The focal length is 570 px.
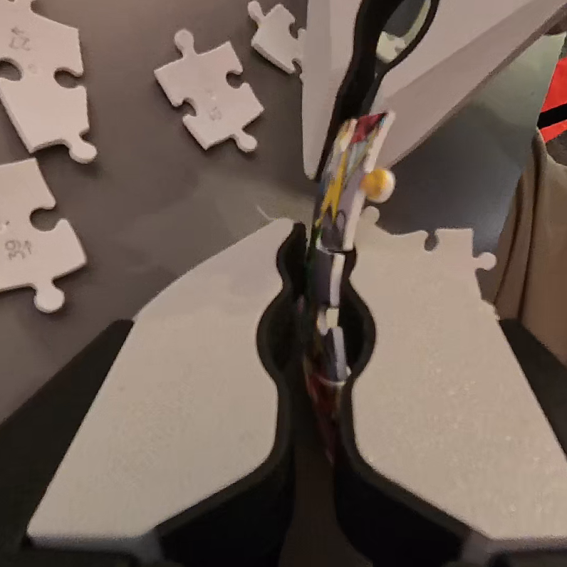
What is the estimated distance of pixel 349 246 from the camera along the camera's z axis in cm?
10.9

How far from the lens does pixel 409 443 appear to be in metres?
0.07

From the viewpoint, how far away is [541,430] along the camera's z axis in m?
0.07

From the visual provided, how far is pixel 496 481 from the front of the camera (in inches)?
2.67

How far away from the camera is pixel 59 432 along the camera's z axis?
3.05 inches

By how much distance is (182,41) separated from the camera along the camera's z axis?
6.48 inches

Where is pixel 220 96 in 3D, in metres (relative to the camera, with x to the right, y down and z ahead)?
(-0.018, -0.056, 0.170)

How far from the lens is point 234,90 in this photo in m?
0.17

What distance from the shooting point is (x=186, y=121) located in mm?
160

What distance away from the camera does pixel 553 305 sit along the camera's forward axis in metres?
0.32
